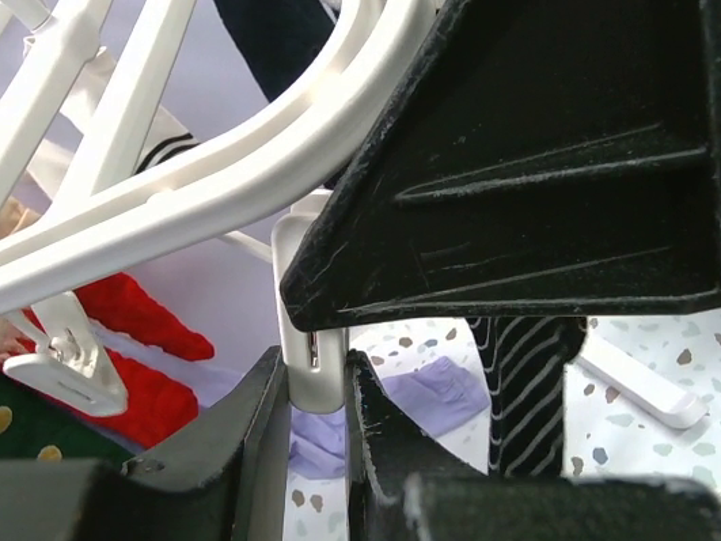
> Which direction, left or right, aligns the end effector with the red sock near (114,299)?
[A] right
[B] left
[B] left
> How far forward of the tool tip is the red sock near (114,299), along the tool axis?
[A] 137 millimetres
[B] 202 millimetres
[B] 202 millimetres
